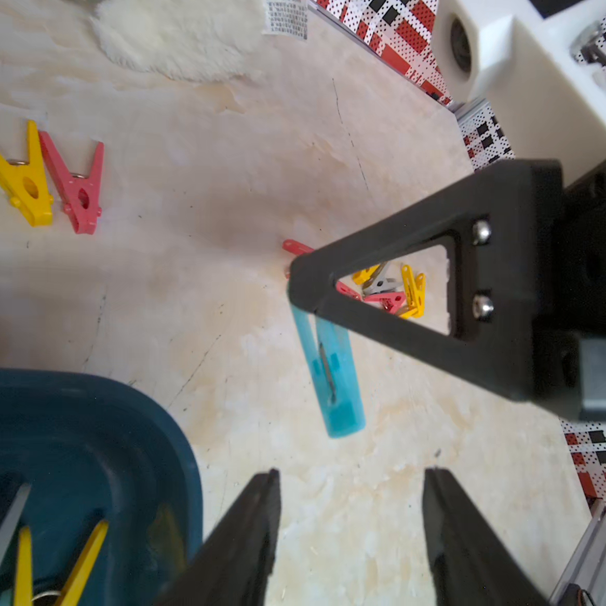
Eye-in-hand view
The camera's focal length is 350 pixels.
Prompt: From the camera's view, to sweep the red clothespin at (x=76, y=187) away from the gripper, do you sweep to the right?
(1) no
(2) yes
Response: 1

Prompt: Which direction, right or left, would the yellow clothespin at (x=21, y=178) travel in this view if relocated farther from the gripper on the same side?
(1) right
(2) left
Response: 2

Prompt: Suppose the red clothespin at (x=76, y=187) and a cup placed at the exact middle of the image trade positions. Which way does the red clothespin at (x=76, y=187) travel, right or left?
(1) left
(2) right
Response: 2

